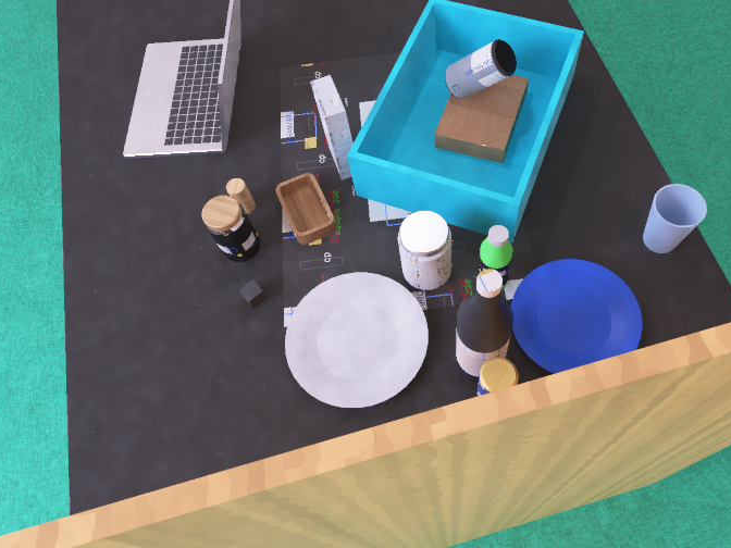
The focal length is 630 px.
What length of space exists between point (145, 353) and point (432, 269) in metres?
0.502

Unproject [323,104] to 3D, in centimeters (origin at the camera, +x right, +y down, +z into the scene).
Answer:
(-6.8, -27.8, 103.8)

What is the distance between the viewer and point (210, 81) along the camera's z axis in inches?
52.04

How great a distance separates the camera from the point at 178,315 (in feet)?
3.610

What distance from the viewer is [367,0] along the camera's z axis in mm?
1394

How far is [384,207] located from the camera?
1146mm

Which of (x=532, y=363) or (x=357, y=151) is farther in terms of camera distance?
(x=357, y=151)

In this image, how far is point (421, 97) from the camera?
4.090 feet

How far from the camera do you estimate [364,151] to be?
1.096 m

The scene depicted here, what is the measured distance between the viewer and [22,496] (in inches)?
72.02

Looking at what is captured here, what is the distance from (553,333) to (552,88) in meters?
0.519

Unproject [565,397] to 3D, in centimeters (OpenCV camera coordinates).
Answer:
(13.6, 8.4, 41.7)

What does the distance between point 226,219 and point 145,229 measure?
0.243 metres

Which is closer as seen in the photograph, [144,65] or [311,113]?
[311,113]

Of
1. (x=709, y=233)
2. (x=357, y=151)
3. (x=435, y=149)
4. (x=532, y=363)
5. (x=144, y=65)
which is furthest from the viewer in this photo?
(x=709, y=233)

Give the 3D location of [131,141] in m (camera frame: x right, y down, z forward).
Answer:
(-0.461, -0.261, 1.273)

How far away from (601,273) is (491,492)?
434 mm

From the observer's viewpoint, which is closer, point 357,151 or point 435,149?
point 357,151

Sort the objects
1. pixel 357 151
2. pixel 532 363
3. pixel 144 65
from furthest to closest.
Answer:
pixel 144 65 → pixel 357 151 → pixel 532 363

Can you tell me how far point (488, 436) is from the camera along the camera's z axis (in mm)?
455

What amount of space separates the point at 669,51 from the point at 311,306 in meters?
1.928

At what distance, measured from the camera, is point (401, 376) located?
3.226 feet

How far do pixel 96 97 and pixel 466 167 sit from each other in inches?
31.26
